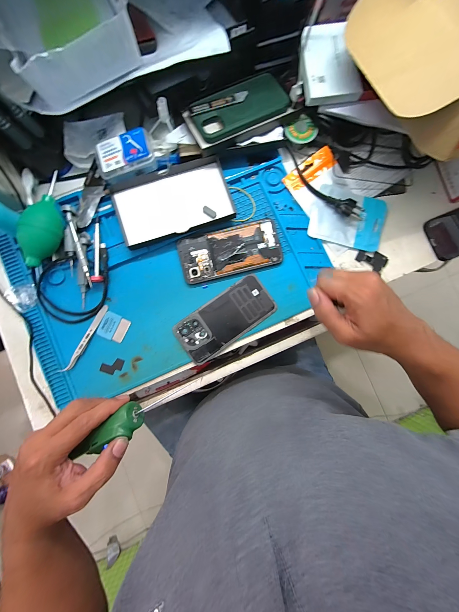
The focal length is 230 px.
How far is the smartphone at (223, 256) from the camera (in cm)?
36.1
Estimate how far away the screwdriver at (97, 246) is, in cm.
34.7
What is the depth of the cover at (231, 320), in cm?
35.7
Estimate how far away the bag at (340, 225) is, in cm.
37.3
